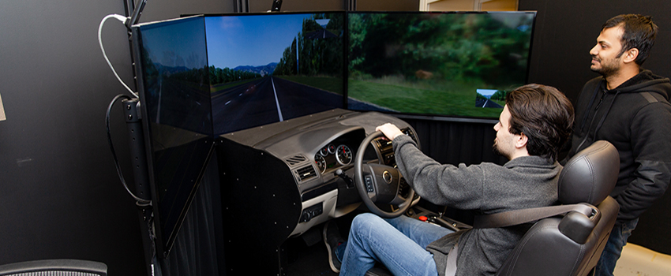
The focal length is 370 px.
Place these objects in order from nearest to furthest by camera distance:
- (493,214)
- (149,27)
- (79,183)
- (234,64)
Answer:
(149,27)
(493,214)
(79,183)
(234,64)

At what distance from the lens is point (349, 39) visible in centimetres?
268

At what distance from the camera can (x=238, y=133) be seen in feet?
6.83

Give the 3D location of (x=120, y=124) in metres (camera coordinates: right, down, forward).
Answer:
(-1.04, -0.06, 1.81)

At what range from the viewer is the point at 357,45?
2686mm

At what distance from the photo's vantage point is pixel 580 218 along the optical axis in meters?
0.94

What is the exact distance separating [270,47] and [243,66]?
0.72ft

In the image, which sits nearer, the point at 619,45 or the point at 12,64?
the point at 12,64

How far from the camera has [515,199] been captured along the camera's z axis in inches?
46.9

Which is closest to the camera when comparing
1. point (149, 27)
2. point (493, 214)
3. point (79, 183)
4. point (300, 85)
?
point (149, 27)

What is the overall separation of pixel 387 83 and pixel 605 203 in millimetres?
1746

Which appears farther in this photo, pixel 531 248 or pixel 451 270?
pixel 451 270

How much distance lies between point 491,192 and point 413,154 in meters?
0.31

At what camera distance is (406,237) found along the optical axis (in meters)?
1.50

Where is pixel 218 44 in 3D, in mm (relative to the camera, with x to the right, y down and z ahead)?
(-629, -502, 2008)

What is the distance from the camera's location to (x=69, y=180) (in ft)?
5.47

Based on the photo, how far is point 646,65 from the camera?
251 cm

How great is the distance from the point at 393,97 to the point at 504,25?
2.84ft

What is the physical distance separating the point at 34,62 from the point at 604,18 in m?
3.32

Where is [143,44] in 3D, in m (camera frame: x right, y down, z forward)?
(-0.47, -0.23, 0.91)

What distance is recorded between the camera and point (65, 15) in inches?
61.7

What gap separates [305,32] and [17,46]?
1471mm

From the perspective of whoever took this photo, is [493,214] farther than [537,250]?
Yes
